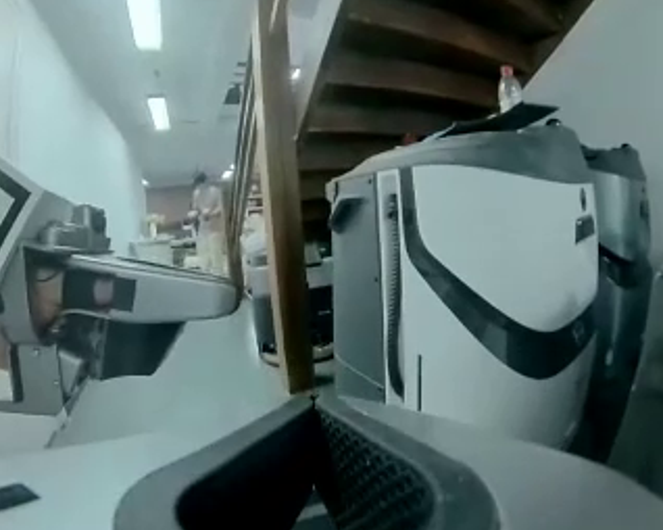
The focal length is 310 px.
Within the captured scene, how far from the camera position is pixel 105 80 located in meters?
2.26

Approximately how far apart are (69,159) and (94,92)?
1.02 m

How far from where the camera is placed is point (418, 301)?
690 millimetres

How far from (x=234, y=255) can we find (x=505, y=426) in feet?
9.97

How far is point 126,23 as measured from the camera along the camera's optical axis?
5.523ft

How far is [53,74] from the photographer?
1459mm

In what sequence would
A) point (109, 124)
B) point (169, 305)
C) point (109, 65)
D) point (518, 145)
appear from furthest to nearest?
point (109, 124)
point (109, 65)
point (518, 145)
point (169, 305)

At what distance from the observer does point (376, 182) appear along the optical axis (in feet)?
2.47

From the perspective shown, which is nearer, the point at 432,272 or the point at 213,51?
the point at 432,272

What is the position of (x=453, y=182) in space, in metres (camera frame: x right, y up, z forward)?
(0.240, 0.159, 0.589)

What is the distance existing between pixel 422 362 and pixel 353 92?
1.28m

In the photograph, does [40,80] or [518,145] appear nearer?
[518,145]

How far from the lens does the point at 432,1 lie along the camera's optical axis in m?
1.03

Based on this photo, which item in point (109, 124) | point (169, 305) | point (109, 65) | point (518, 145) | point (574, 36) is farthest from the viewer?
point (109, 124)

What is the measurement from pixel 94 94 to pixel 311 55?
254.3 centimetres

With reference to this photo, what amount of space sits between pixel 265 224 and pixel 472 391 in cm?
117.1

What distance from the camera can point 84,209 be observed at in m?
0.19

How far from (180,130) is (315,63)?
370.0 centimetres

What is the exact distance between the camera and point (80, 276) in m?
0.15

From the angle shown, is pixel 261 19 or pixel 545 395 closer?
pixel 545 395

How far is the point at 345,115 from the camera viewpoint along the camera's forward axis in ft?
4.70

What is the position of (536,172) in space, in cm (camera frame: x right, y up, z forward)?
(38.0, 16.5, 51.5)

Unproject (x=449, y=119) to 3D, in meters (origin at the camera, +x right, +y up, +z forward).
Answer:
(0.711, 0.853, 1.719)
